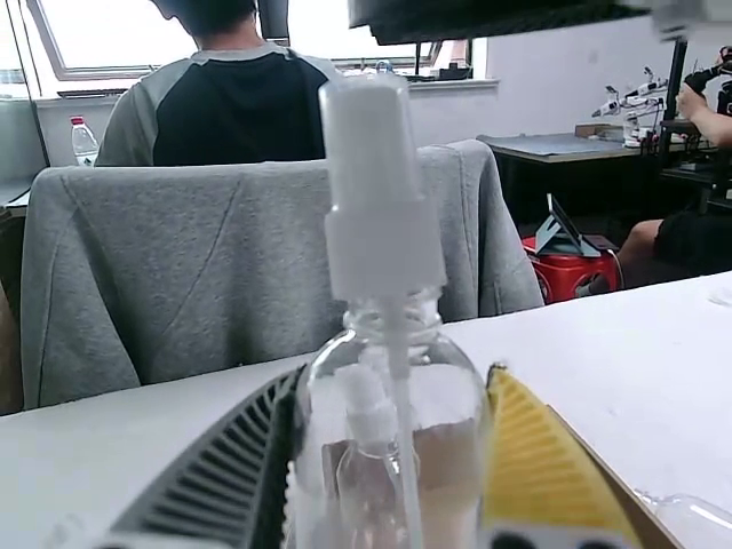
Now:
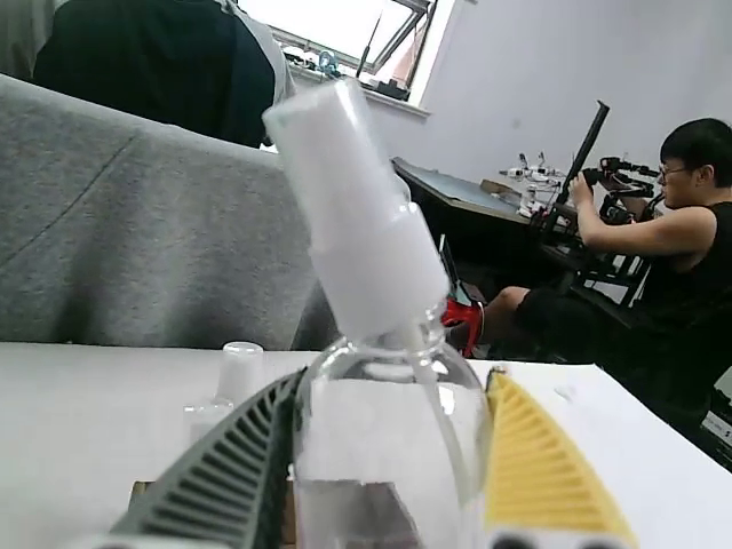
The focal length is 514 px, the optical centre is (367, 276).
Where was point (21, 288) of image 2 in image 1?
[193, 331]
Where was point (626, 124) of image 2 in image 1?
out of view
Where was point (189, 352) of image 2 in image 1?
hidden
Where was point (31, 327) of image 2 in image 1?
[209, 362]
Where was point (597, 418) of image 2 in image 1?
out of view
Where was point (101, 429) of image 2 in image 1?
hidden
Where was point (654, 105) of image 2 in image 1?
out of view
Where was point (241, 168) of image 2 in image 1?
hidden
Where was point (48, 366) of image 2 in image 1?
[231, 389]
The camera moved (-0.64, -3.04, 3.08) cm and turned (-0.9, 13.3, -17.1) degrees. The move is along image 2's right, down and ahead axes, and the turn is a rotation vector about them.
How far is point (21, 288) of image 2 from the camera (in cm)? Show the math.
Same point in image 1: (193, 331)
Lens distortion: small
Without the rotation = (193, 331) rotated by (0.9, -13.3, 17.1) degrees = (39, 250)
Disparity in y = 250 - 288 = -38 px
Pixels from centre = 250 - 276 = -26 px
Depth = (focal length * move down - pixels from centre * move ahead) / disparity = (514 * (-3.04) - (-26) * 3.08) / (-38) = (-1562.56 - (-80.08)) / (-38) = -1482.48 / (-38) = 39.0 cm
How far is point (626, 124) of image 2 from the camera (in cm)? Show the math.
Same point in image 1: out of view, so can't triangulate
Estimated depth ~ 281.3 cm
